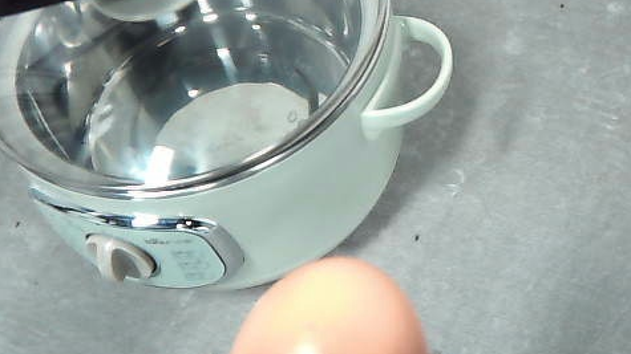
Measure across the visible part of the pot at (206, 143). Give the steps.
Real span ≈ 23.3 cm
Edge pixels: (27, 178), (448, 45)
Span in pixels = √((448 - 27)² + (178 - 45)²) = 442 px
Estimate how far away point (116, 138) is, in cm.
44.1
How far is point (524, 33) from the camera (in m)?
0.485
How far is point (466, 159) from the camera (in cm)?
43.8
